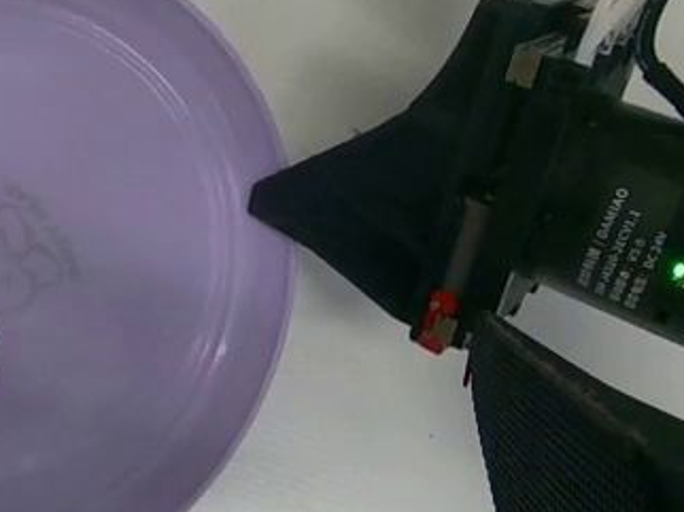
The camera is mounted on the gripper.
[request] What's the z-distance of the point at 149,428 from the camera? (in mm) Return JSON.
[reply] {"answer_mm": 297}
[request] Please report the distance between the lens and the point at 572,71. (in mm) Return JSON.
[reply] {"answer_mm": 207}
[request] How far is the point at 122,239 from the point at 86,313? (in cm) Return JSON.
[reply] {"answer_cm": 2.8}
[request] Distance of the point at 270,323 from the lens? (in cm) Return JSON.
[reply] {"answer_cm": 30.5}
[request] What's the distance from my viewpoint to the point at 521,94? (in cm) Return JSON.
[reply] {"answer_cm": 21.6}
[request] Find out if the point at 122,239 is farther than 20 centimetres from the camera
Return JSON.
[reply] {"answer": true}
